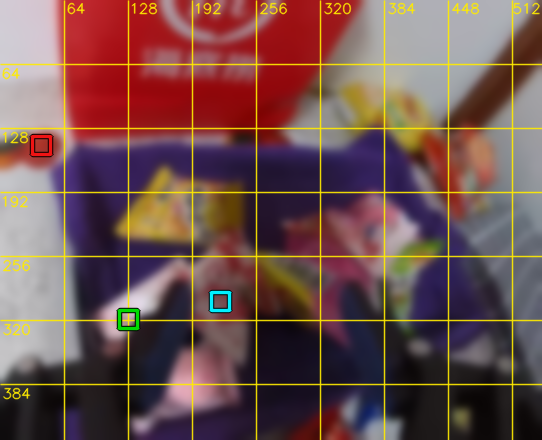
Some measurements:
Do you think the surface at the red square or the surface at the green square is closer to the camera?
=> The surface at the green square.
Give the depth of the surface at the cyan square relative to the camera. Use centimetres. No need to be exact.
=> Approximately 19 cm.
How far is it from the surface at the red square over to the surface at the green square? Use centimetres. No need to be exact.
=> Approximately 19 cm.
